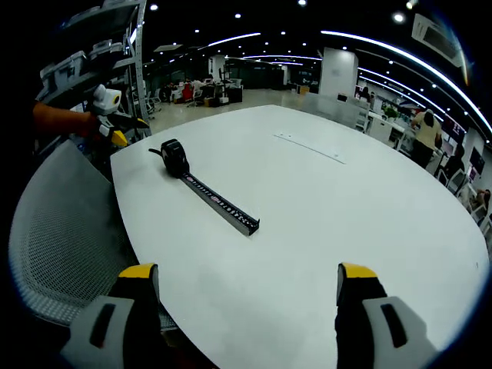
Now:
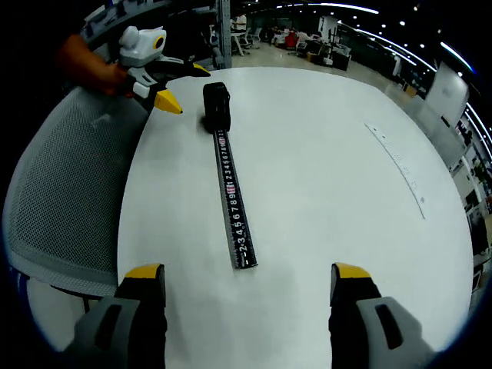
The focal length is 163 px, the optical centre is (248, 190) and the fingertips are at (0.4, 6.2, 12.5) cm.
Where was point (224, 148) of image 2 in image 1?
[194, 182]
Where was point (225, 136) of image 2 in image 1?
[190, 175]
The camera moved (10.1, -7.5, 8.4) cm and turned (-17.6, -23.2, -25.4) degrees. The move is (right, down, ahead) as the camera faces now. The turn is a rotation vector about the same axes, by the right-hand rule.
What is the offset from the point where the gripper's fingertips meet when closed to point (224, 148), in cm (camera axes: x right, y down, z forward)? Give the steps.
Match in image 1: (194, 182)
Lens distortion: small
Corrected for the turn = (194, 182) rotated by (17.6, 23.2, 25.4) degrees = (279, 123)
Shift in x = 279 - 224 = 55 px
Pixels from centre = 279 - 248 = 31 px
Depth = (focal length · move right - pixels from centre · move ahead) / shift = (163 · 10.1 - 31 · 8.4) / 55 = (1646.3 - 260.4) / 55 = 1385.9 / 55 = 25.2 cm
Right of the camera = (x - centre x) · depth / focal length = (224 - 248) · 25.2 / 163 = -3.7 cm
Down from the camera = (y - centre y) · depth / focal length = (148 - 190) · 25.2 / 163 = -6.5 cm
From the fingertips = (right, down, depth) - fingertips = (-3.7, -6.5, 25.2) - (0.4, 6.2, 12.5) = (-4.1, -12.7, 12.7) cm
Is that point where the fingertips would close? no
